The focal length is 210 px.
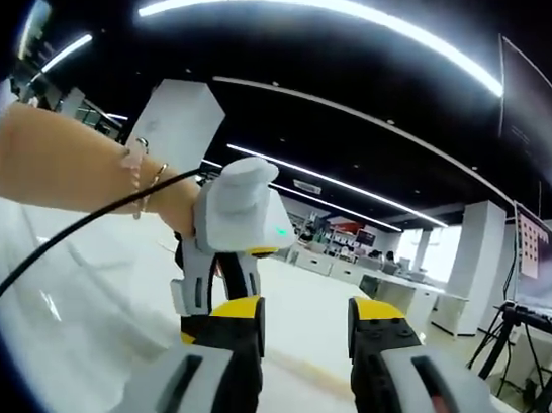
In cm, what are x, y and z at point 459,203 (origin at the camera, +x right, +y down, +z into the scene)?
(402.0, -7.0, 342.6)

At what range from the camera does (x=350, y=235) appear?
455.2 cm

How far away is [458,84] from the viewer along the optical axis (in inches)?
50.94

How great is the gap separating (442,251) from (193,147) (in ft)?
19.336

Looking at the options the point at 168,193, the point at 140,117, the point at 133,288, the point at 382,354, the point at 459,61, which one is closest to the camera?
the point at 382,354

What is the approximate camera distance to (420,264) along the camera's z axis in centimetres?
421.2

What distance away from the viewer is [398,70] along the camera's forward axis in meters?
1.619

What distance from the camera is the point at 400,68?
1.579m

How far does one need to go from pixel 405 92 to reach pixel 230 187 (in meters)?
2.605

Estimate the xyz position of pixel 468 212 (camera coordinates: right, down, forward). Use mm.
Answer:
(4106, 134, 3197)

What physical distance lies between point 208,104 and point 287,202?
2688 millimetres

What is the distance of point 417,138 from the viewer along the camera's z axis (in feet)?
7.850

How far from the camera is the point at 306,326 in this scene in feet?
1.175

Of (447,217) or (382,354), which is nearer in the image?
(382,354)

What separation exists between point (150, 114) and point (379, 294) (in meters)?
5.013

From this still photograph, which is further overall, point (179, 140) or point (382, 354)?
point (179, 140)

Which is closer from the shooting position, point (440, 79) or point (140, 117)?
point (440, 79)

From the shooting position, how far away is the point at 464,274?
108.04 inches

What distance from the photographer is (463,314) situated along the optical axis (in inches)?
91.46

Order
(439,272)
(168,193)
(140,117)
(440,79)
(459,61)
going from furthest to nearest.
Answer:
(439,272), (140,117), (440,79), (459,61), (168,193)

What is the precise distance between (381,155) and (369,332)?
387.7 cm

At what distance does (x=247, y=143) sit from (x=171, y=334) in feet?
16.841

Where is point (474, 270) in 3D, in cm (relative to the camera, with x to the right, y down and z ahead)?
(358.9, 120.9, 249.9)
